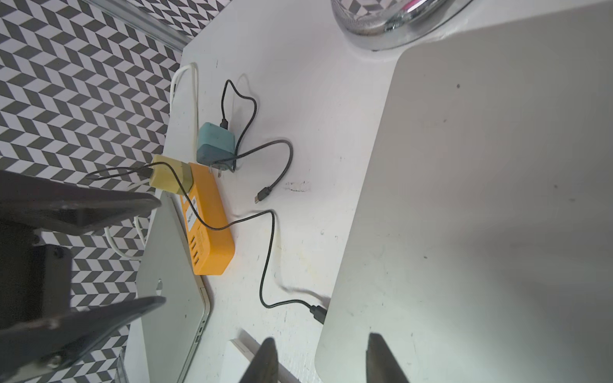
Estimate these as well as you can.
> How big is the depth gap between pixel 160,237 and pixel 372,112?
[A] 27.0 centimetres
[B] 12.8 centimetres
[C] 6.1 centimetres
A
